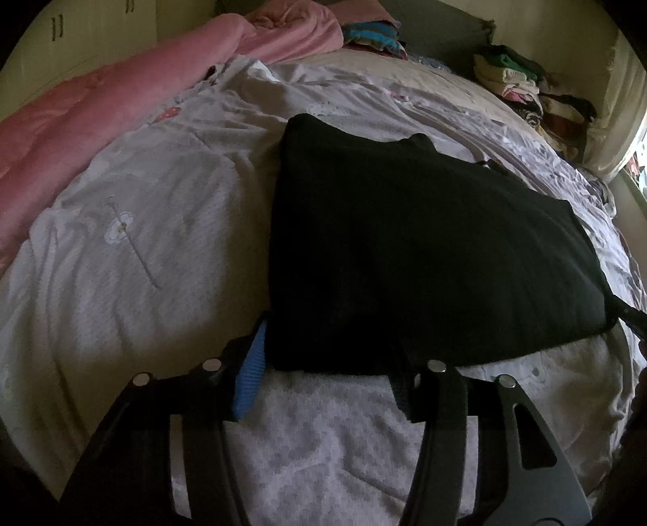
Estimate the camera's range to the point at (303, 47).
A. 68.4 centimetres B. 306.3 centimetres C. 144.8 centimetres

A.

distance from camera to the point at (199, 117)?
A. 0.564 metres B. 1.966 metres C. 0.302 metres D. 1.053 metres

C.

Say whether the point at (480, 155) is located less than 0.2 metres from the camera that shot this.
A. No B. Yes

A.

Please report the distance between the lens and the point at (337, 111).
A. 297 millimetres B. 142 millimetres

A.

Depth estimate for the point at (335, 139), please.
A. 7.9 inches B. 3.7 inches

A.

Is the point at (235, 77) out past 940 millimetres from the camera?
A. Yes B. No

B.

